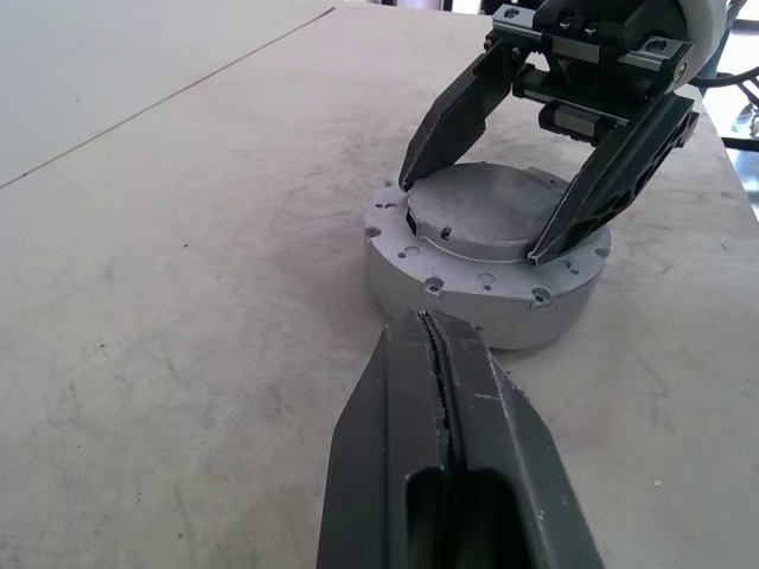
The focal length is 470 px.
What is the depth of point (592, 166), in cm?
15.6
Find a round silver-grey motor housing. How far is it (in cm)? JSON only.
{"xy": [448, 242], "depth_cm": 16.5}
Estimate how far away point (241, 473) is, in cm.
12.9
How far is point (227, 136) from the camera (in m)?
0.29
